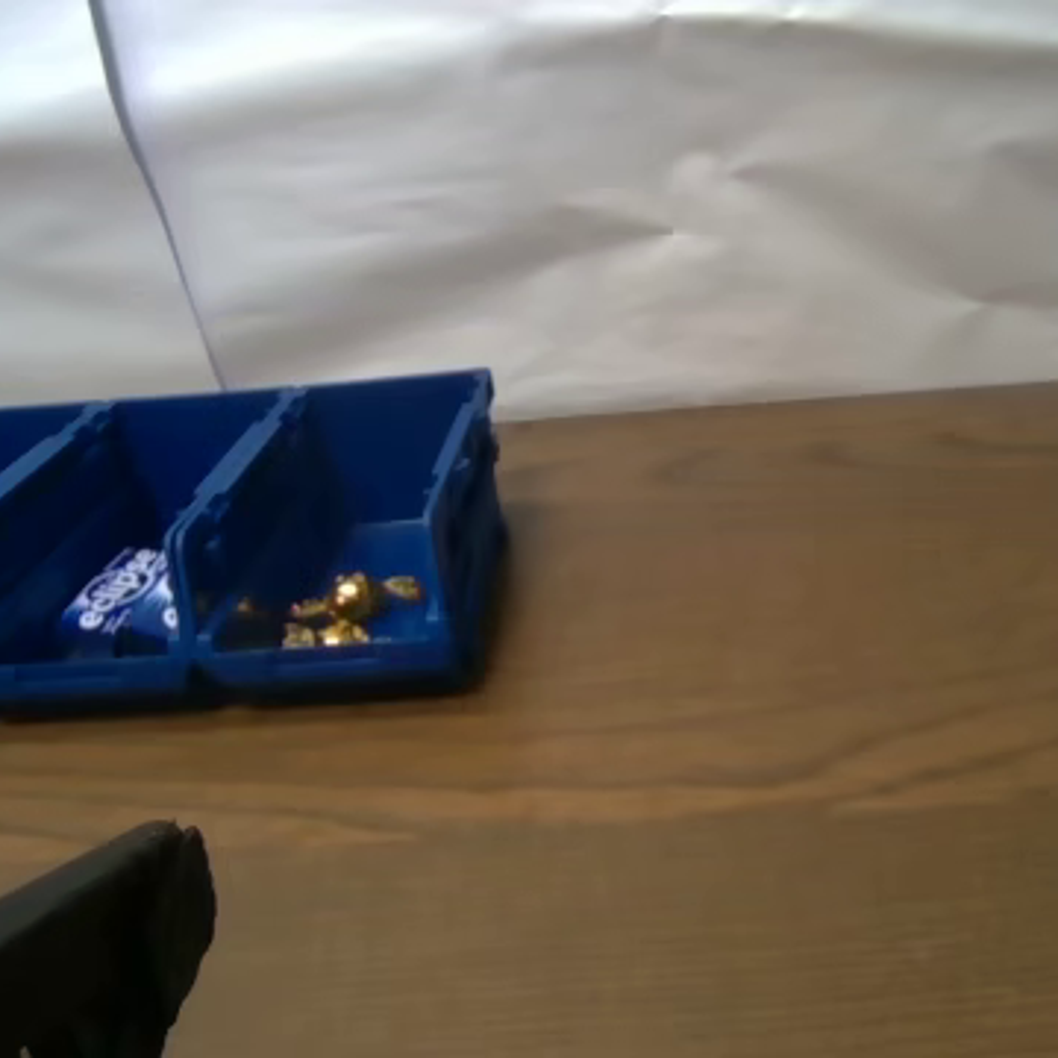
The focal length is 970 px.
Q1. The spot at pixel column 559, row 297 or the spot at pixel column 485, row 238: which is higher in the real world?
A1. spot at pixel column 485, row 238

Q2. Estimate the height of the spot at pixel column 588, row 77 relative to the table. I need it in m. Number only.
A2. 0.201

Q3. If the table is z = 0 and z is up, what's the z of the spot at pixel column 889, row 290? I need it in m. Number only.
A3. 0.071

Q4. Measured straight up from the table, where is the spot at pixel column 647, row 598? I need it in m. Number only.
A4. 0.000

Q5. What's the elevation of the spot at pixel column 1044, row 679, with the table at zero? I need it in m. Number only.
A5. 0.000

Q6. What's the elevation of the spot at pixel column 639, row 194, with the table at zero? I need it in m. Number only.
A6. 0.138

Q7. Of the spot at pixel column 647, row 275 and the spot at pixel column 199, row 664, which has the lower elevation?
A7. spot at pixel column 199, row 664

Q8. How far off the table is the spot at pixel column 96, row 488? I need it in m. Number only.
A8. 0.056

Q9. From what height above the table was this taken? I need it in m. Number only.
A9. 0.248

